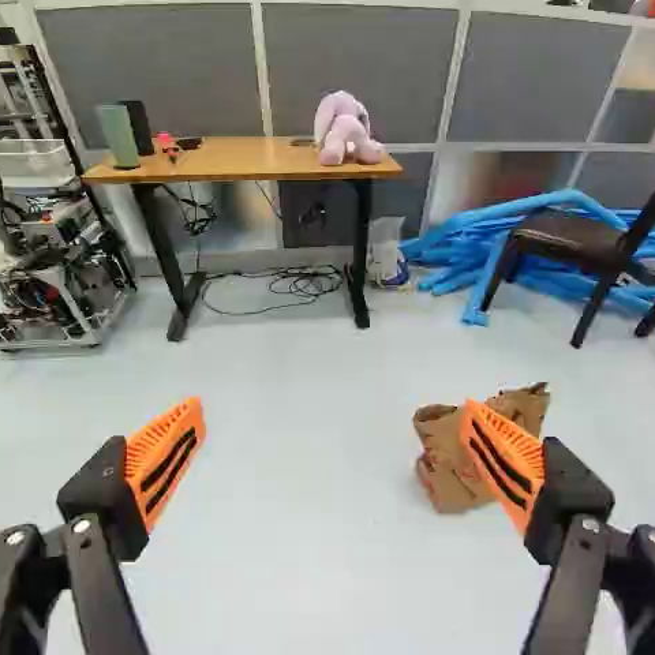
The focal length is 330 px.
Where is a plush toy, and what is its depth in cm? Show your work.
Position in the image: (343, 133)
Endpoints: (314, 128), (368, 126)
Size in pixels = √((368 - 314)² + (128 - 126)²) = 54 px
Real size ≈ 19.9 cm
Distance = focal length × real size / size in pixels = 330 × 19.9 / 54 = 121.6 cm
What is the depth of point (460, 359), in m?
1.423
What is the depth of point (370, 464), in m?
1.060
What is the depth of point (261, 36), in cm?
125.6
